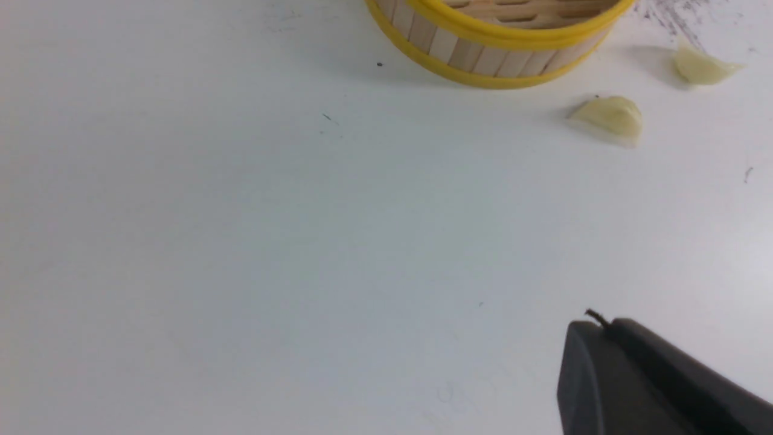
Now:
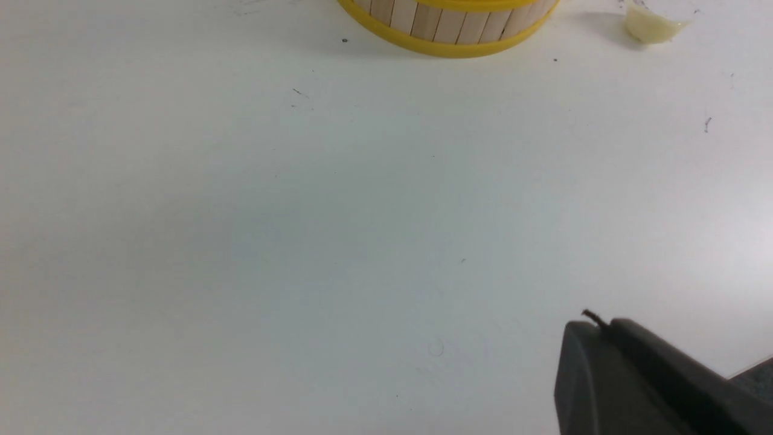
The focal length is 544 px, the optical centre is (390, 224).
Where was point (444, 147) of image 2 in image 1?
[474, 185]
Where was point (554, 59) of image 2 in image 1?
[596, 95]
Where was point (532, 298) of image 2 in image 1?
[551, 352]
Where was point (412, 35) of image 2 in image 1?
[450, 65]
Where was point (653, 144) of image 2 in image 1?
[691, 195]
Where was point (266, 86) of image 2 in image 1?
[297, 110]
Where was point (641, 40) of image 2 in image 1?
[689, 80]
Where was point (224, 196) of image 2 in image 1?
[249, 226]
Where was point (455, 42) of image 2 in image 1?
[495, 75]
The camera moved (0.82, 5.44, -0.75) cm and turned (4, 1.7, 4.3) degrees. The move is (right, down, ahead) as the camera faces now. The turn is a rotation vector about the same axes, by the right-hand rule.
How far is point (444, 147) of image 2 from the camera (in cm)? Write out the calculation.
Same point in image 1: (474, 185)
Lens distortion: small
Corrected for the turn = (474, 185) rotated by (-4, -1.7, -4.3) degrees = (456, 218)
Parallax in y = 218 − 147 = 71 px
Pixels from centre = 218 − 224 = -6 px
Depth = (focal length × move down − pixels from centre × move ahead) / parallax = (544 × 5.44 − (-6) × (-0.75)) / 71 = (2959.36 − 4.5) / 71 = 2954.86 / 71 = 41.6 cm
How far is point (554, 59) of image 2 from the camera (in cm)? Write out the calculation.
Same point in image 1: (596, 95)
Lens distortion: small
Corrected for the turn = (596, 95) rotated by (-4, -1.7, -4.3) degrees = (566, 122)
Parallax in y = 122 − 59 = 63 px
Pixels from centre = 122 − 224 = -102 px
Depth = (focal length × move down − pixels from centre × move ahead) / parallax = (544 × 5.44 − (-102) × (-0.75)) / 63 = (2959.36 − 76.5) / 63 = 2882.86 / 63 = 45.8 cm
